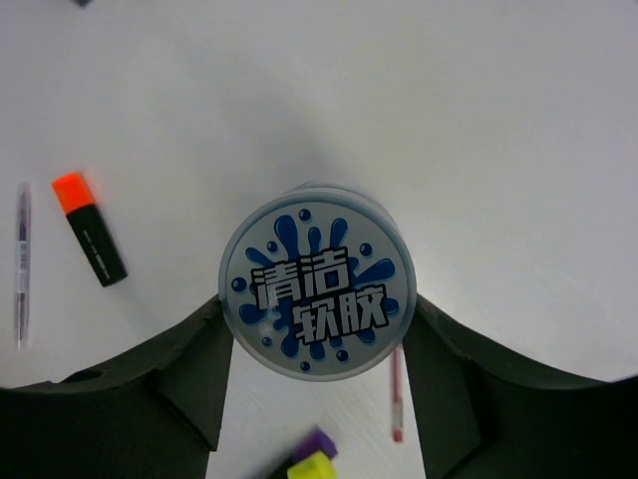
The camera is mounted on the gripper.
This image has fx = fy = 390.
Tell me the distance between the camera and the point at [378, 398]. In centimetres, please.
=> 34.0
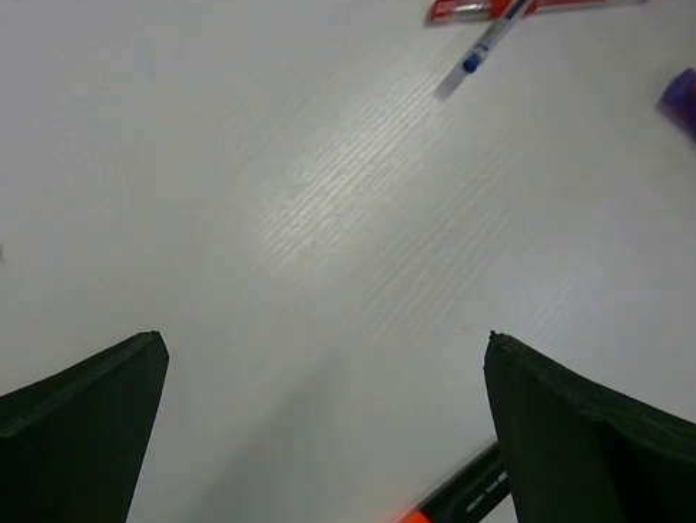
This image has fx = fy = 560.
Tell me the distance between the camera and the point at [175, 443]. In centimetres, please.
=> 28.2
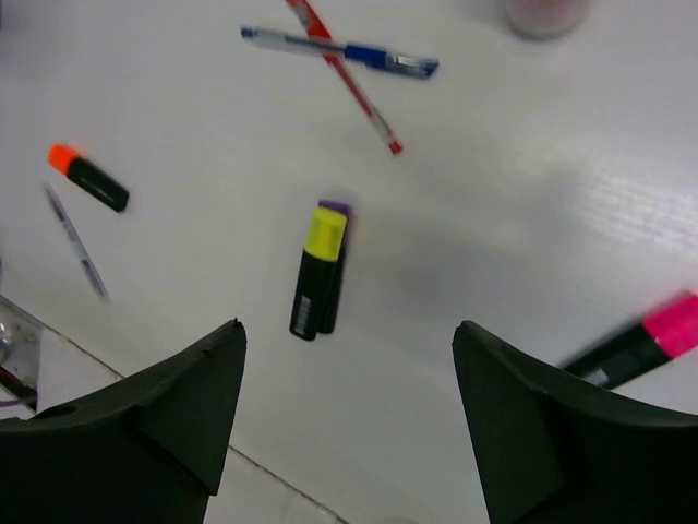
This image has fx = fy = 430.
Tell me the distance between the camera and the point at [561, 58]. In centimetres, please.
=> 25.6
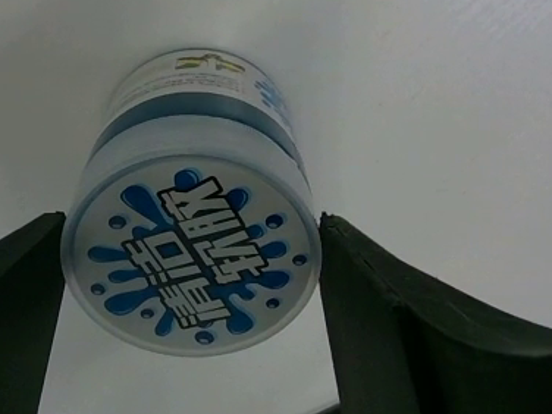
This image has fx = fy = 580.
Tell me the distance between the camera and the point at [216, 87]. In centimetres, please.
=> 15.4
